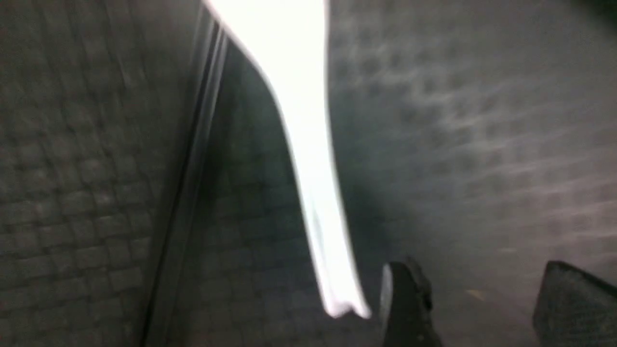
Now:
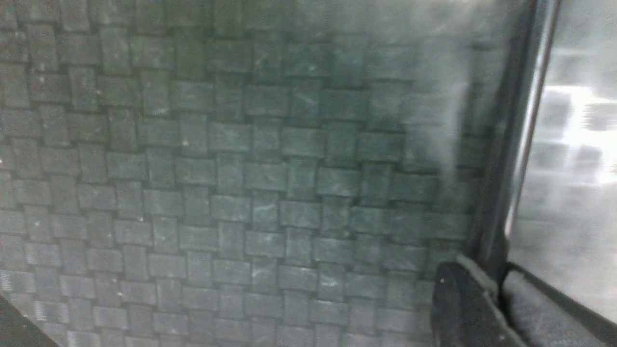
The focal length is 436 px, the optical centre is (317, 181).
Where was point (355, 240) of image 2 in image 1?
[111, 160]
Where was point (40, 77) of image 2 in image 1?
out of view
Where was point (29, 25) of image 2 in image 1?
out of view
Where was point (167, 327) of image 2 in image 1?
out of view
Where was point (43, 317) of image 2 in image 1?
out of view
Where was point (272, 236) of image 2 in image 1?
[41, 175]
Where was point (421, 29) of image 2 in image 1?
out of view
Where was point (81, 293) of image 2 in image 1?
out of view
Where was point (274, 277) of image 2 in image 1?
[55, 212]
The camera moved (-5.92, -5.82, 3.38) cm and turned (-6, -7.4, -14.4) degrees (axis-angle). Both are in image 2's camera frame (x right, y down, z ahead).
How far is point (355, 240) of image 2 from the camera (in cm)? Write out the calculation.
Match in image 1: (111, 160)
Lens distortion: small
With the camera's turn undone = (111, 160) rotated by (6, 7.4, 14.4) degrees = (190, 74)
Parallax in y = 74 - 240 = -166 px
Pixels from centre = 74 - 181 = -107 px
Depth = (focal length × move down - pixels from centre × move ahead) / parallax = (436 × (-5.82) - (-107) × 3.38) / (-166) = (-2537.52 - (-361.66)) / (-166) = -2175.86 / (-166) = 13.1 cm
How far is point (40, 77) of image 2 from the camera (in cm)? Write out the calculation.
Match in image 1: out of view, so can't triangulate
Depth by eye ≈ 12.8 cm
